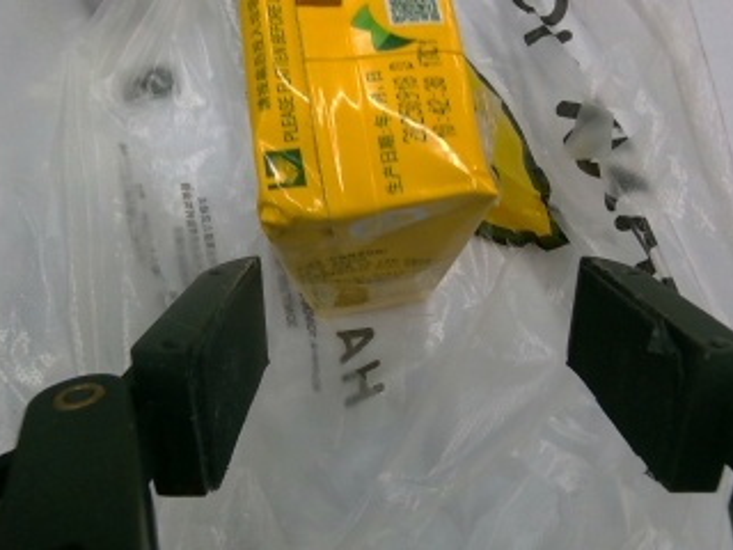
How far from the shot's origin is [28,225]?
6.99 inches

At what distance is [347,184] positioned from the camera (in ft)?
0.27

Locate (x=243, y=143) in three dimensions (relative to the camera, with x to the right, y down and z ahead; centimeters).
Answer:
(-4.7, -5.1, 19.6)

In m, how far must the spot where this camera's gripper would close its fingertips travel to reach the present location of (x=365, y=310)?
0.07

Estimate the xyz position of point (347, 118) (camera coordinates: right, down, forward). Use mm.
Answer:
(-3, -26, 83)

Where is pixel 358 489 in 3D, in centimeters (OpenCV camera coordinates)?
(-0.2, 7.1, 16.6)

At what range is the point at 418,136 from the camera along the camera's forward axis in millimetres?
82

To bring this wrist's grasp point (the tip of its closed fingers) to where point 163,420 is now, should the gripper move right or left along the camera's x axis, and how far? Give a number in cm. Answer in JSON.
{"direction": "left", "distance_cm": 4.2}

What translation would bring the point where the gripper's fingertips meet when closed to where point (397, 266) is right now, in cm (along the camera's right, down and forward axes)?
(-0.7, -0.8, 0.8)

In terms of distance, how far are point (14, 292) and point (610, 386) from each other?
18.3 cm

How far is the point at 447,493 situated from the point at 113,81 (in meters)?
0.20

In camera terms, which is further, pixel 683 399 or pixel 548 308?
pixel 548 308

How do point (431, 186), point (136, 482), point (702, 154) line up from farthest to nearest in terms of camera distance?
point (702, 154), point (431, 186), point (136, 482)

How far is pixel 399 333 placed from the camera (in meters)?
0.18

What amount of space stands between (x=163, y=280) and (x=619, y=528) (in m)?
0.18

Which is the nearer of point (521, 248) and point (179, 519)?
point (179, 519)

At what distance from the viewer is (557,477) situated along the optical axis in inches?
6.61

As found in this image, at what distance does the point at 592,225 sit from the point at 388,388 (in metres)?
0.09

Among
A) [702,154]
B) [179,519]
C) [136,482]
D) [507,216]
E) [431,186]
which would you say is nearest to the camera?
[136,482]

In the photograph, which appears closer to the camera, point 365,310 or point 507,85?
point 365,310

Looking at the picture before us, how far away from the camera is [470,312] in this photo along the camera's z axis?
182 mm

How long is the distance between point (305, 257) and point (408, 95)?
0.04m

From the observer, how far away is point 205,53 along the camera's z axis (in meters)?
0.20

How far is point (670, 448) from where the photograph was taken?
0.07 meters

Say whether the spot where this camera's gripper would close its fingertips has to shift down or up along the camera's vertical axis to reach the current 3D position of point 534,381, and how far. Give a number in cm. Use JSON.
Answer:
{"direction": "down", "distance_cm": 3.1}

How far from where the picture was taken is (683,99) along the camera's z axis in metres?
0.14
